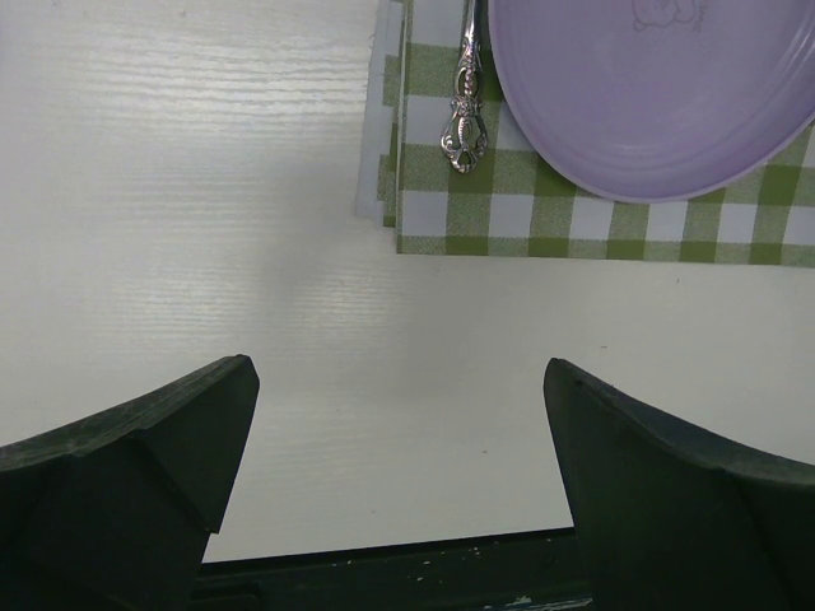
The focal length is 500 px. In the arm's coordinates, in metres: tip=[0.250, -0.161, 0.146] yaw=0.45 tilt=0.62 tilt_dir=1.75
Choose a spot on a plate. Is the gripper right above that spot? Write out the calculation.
Plate: at (650, 89)
Spot straight below the gripper: (361, 269)
Offset right in the picture ≈ 0.160 m
Offset up in the picture ≈ 0.096 m
Picture right, in the arm's axes = (cos(yaw), sin(yaw)) = (cos(0.45), sin(0.45)) = (0.900, 0.435)
Picture up, in the arm's axes = (-sin(yaw), cos(yaw)) = (-0.435, 0.900)
Move = offset right × picture right + offset up × picture up = 0.160 × (0.900, 0.435) + 0.096 × (-0.435, 0.900) = (0.102, 0.156) m
Goal = tip + move = (0.250, -0.161) + (0.102, 0.156) = (0.352, -0.005) m
Length of the move = √(0.102² + 0.156²) = 0.186 m
Lined up (within 0.02 m)? 0.186 ≥ 0.02, so no
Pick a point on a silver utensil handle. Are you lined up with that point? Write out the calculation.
Silver utensil handle: at (465, 121)
Spot straight below the gripper: (361, 269)
Offset right in the picture ≈ 0.057 m
Offset up in the picture ≈ 0.078 m
Picture right, in the arm's axes = (cos(yaw), sin(yaw)) = (cos(0.45), sin(0.45)) = (0.900, 0.435)
Picture up, in the arm's axes = (-sin(yaw), cos(yaw)) = (-0.435, 0.900)
Move = offset right × picture right + offset up × picture up = 0.057 × (0.900, 0.435) + 0.078 × (-0.435, 0.900) = (0.017, 0.095) m
Goal = tip + move = (0.250, -0.161) + (0.017, 0.095) = (0.267, -0.066) m
Length of the move = √(0.017² + 0.095²) = 0.097 m
Lined up (within 0.02 m)? 0.097 ≥ 0.02, so no
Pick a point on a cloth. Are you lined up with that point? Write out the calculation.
Cloth: at (510, 217)
Spot straight below the gripper: (361, 269)
Offset right in the picture ≈ 0.085 m
Offset up in the picture ≈ 0.028 m
Picture right, in the arm's axes = (cos(yaw), sin(yaw)) = (cos(0.45), sin(0.45)) = (0.900, 0.435)
Picture up, in the arm's axes = (-sin(yaw), cos(yaw)) = (-0.435, 0.900)
Move = offset right × picture right + offset up × picture up = 0.085 × (0.900, 0.435) + 0.028 × (-0.435, 0.900) = (0.064, 0.062) m
Goal = tip + move = (0.250, -0.161) + (0.064, 0.062) = (0.314, -0.099) m
Length of the move = √(0.064² + 0.062²) = 0.089 m
Lined up (within 0.02 m)? 0.089 ≥ 0.02, so no
